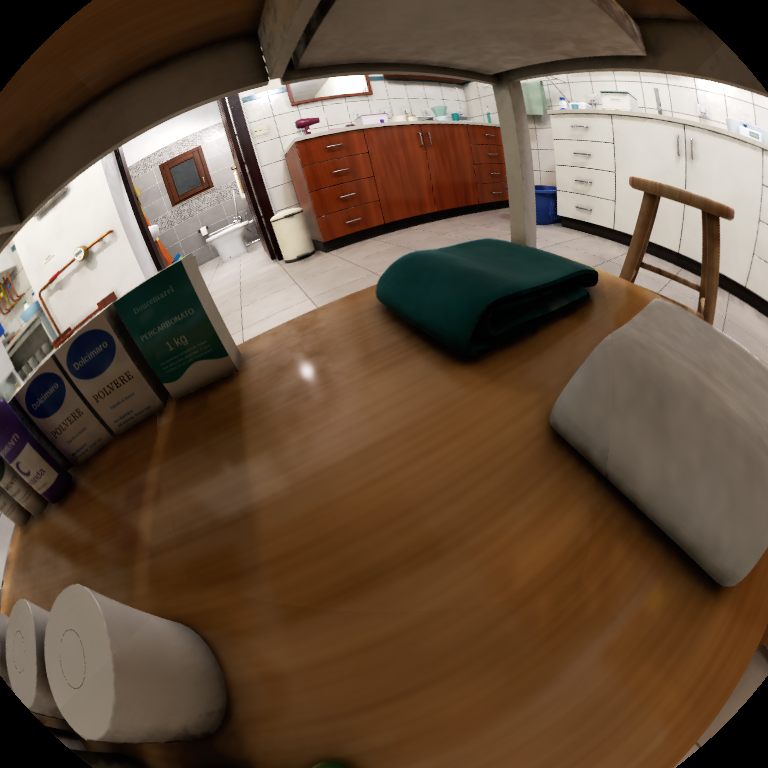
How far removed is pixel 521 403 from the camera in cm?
25.5

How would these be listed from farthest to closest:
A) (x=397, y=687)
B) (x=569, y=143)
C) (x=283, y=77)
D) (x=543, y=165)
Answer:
(x=543, y=165)
(x=569, y=143)
(x=283, y=77)
(x=397, y=687)

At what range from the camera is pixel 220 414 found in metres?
0.337

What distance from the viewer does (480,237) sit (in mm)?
1528

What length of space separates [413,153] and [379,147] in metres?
0.277

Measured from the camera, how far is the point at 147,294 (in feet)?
0.951

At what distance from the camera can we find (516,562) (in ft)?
0.502

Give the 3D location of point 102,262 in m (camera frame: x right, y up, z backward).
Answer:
(-1.866, 0.805, -1.152)

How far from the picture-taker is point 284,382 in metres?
0.359

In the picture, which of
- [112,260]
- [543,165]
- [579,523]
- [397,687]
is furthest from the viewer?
[543,165]

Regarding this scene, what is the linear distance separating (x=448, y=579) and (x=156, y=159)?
230.11 inches

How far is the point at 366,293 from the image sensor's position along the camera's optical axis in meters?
0.521

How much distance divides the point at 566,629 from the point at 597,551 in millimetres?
58

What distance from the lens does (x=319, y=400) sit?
31.8cm

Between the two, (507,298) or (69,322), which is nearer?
(507,298)

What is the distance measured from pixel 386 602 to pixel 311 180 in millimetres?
2036

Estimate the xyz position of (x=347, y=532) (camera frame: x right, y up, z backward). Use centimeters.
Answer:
(-2.7, -11.1, -19.7)

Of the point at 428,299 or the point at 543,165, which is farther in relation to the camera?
the point at 543,165

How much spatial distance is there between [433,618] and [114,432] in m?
0.553

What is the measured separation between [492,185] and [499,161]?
0.267 metres

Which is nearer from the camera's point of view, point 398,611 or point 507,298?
point 398,611

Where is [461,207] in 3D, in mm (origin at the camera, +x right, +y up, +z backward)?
(668, 1521, -2126)

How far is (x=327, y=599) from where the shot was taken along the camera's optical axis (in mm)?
158
